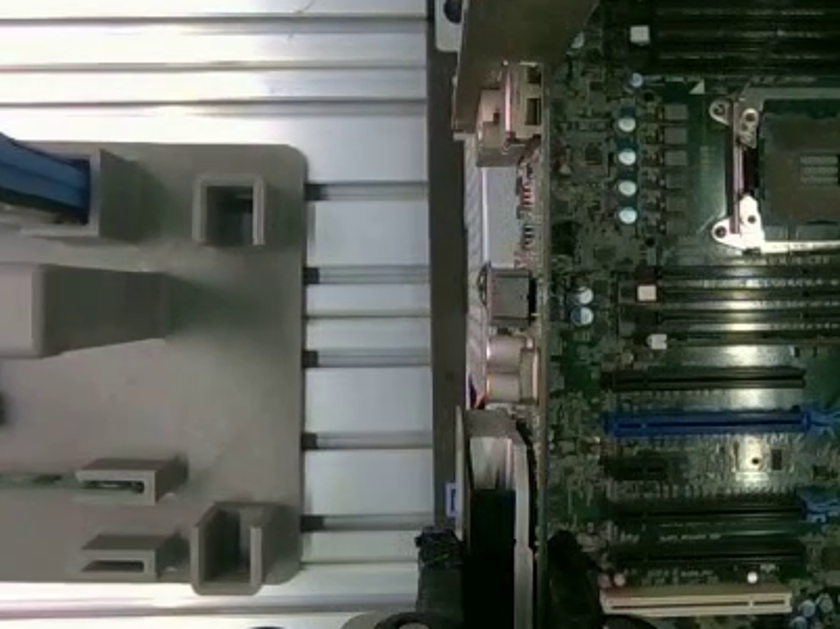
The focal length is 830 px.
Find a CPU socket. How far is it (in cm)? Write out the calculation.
Pixel: (826, 159)
Edge pixels: (821, 88), (821, 247)
Span in the image = 247 - 88 = 159 px
Physical span ~ 7.3 cm
Distance = focal length * physical span / span in the image = 830 * 7.3 / 159 = 38.1 cm
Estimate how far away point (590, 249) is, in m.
0.38
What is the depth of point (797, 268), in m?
0.38
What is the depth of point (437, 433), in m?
0.38
